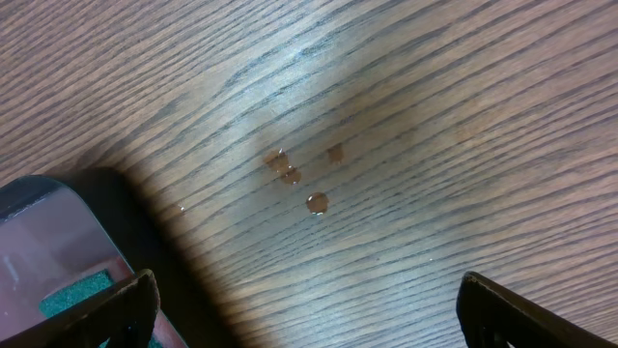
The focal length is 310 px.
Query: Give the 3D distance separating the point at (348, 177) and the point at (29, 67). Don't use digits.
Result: Nineteen centimetres.
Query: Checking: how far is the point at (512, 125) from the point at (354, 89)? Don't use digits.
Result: Nine centimetres.
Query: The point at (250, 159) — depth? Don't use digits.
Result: Eighteen centimetres.
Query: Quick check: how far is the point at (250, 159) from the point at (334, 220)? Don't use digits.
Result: Six centimetres.
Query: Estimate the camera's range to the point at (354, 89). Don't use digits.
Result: Seventeen centimetres.
